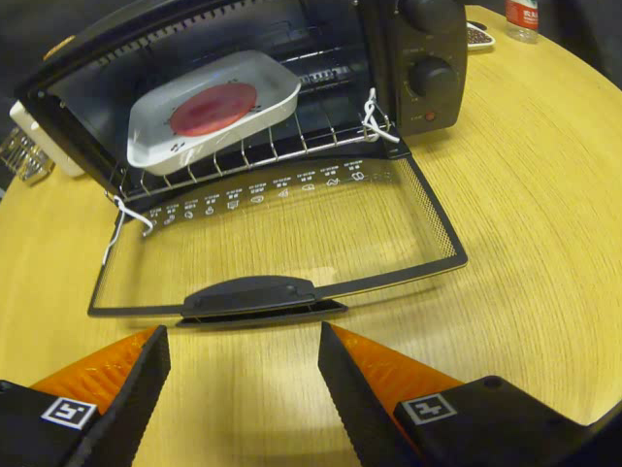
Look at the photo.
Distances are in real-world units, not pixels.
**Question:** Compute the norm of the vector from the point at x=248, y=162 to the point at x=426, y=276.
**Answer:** 15.6 centimetres

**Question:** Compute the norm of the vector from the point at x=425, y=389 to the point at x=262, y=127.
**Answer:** 21.7 centimetres

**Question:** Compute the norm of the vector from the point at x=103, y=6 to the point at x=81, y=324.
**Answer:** 63.2 centimetres

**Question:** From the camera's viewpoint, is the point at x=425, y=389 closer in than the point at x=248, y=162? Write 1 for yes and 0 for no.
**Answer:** 1

